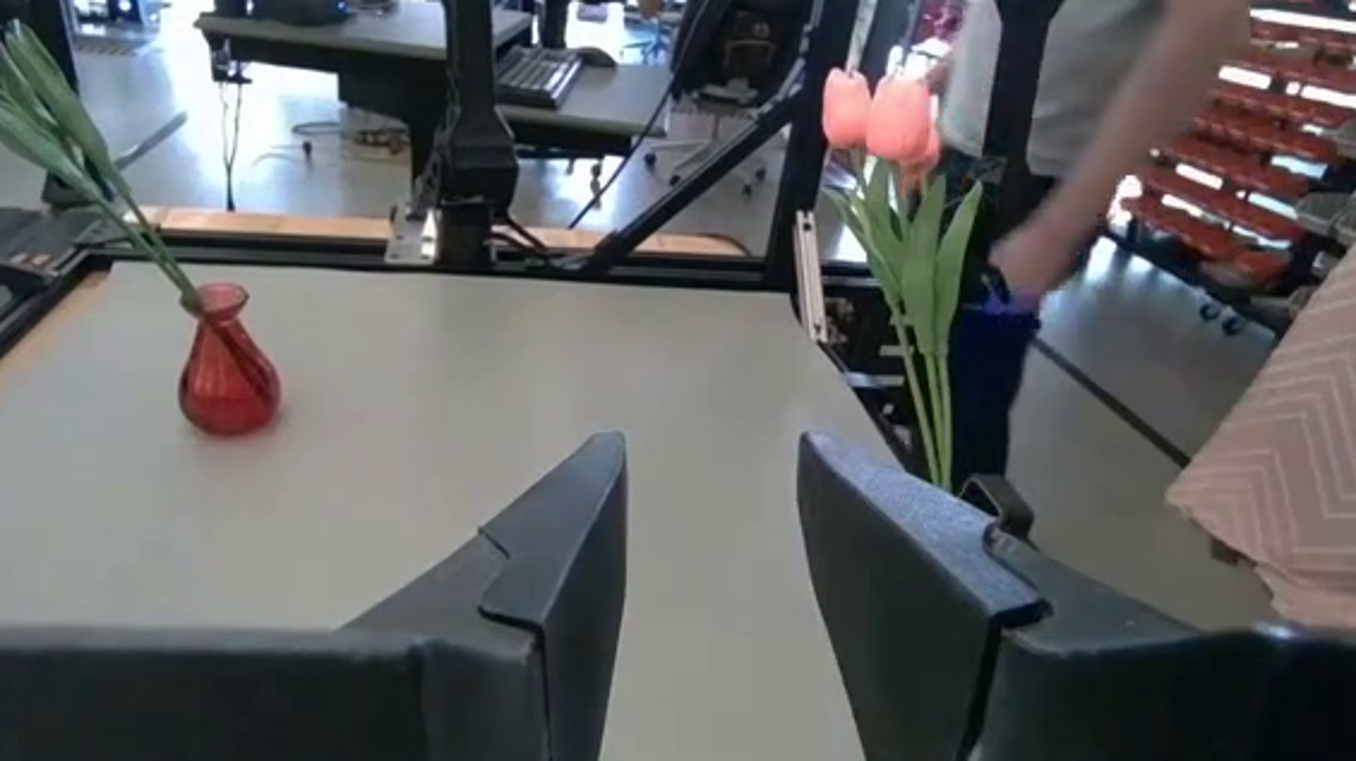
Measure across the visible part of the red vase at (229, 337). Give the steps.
Actual span ≈ 10.9 cm
Edge pixels: (229, 284), (229, 435)
Span in the image = 435 - 284 = 151 px
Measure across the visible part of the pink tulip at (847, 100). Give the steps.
Actual span ≈ 4.4 cm
Edge pixels: (847, 73), (847, 147)
Span in the image = 147 - 73 = 74 px
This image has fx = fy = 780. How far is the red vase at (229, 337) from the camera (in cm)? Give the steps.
Depth = focal length × actual span / span in the image = 780 × 10.9 / 151 = 56.3 cm
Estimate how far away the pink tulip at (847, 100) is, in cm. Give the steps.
Depth = focal length × actual span / span in the image = 780 × 4.4 / 74 = 46.4 cm
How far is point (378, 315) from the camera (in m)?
0.737
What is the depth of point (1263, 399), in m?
1.925
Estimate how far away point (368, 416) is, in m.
0.605
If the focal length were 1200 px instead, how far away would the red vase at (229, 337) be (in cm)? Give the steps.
Depth = focal length × actual span / span in the image = 1200 × 10.9 / 151 = 86.6 cm
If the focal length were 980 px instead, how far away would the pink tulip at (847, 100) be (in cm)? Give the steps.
Depth = focal length × actual span / span in the image = 980 × 4.4 / 74 = 58.3 cm
